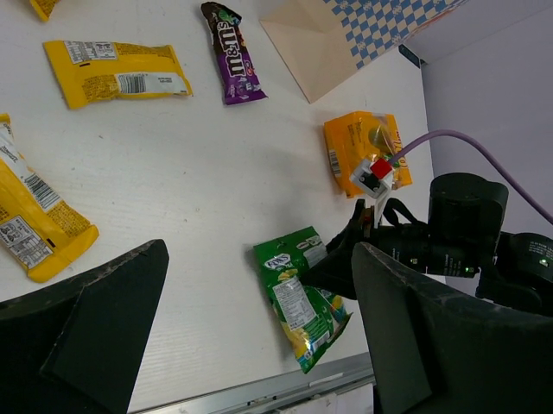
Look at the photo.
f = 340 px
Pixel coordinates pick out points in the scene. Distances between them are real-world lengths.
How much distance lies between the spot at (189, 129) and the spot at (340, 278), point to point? approximately 25.8 centimetres
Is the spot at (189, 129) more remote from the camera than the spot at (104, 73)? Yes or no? yes
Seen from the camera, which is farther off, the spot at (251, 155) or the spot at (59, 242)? the spot at (251, 155)
